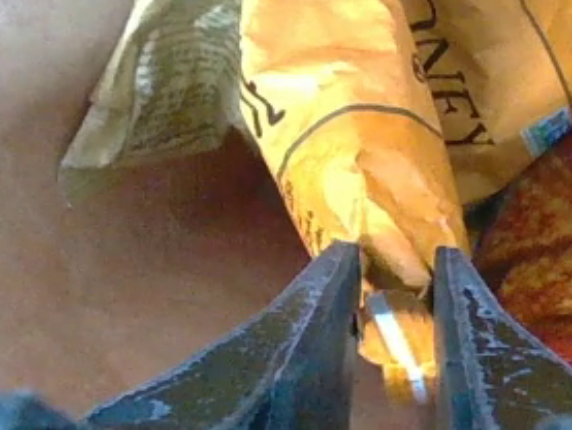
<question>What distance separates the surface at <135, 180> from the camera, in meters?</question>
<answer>Approx. 0.295 m.</answer>
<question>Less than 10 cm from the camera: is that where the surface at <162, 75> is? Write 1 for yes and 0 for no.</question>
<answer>0</answer>
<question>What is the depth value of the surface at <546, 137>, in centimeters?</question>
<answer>Approx. 26.7 cm.</answer>
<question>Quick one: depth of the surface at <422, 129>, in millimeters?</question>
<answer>Approx. 167 mm.</answer>
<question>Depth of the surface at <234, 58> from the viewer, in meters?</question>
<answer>Approx. 0.284 m.</answer>
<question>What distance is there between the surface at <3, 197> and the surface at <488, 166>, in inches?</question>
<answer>Approx. 6.0 in.</answer>
